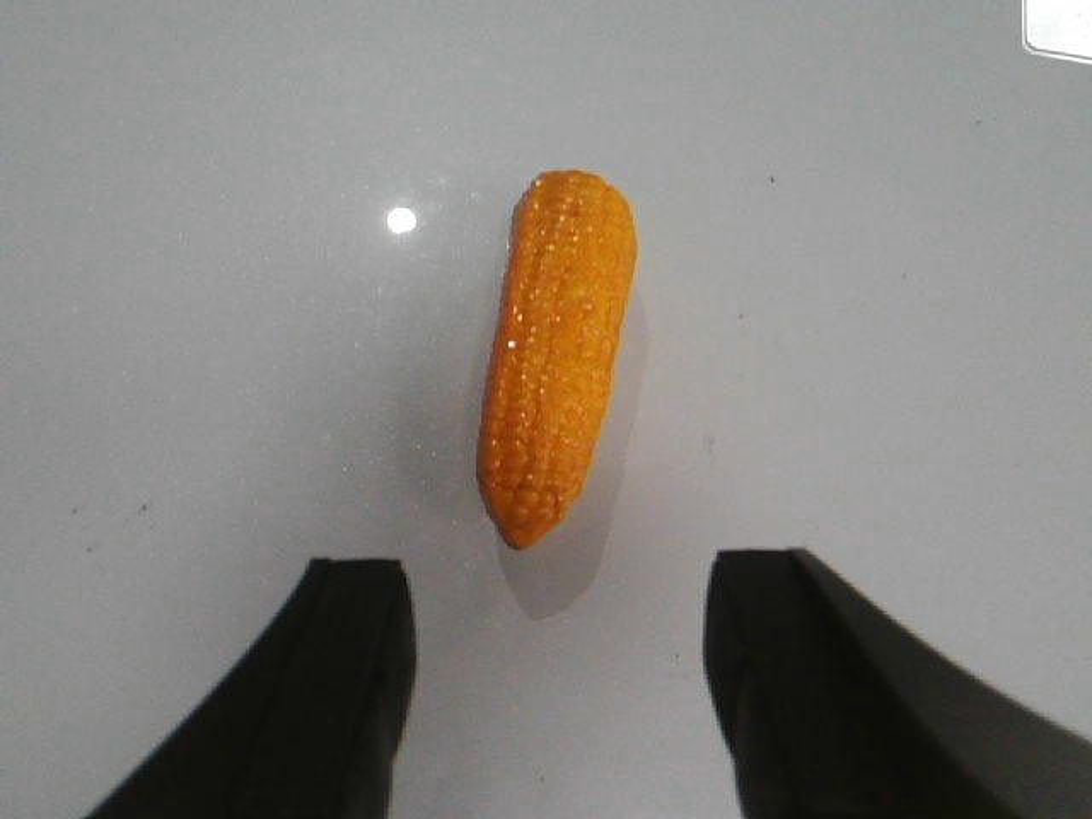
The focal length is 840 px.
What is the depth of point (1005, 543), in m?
0.293
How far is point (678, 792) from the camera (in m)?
0.265
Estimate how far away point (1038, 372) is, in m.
0.316
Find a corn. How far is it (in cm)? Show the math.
Pixel: (574, 239)
Opposite edges: (525, 546), (585, 173)
Apparent size = √((585 − 525)² + (546 − 173)²) = 378 px
True size ≈ 13.1 cm
Depth = focal length × true size / apparent size = 840 × 13.1 / 378 = 29.1 cm
